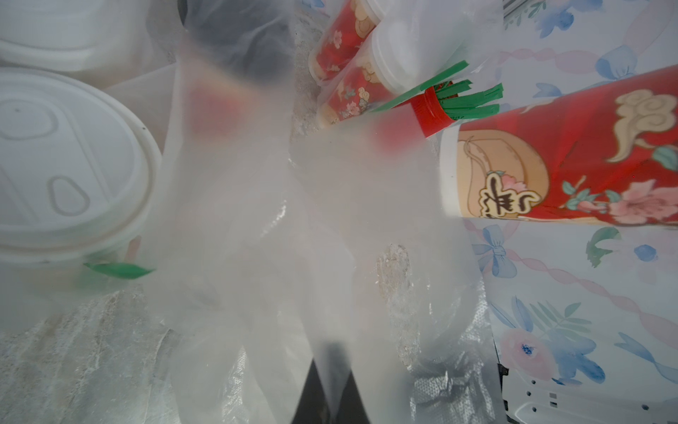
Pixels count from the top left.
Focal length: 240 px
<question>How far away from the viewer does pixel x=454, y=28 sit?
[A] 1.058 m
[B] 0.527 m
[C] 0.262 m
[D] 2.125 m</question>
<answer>C</answer>
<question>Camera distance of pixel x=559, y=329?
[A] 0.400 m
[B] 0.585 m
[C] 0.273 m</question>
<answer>B</answer>
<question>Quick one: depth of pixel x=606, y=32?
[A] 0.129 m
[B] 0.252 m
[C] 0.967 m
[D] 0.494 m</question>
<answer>D</answer>
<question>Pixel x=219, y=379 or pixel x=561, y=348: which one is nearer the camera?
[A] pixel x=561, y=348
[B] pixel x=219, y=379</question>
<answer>B</answer>
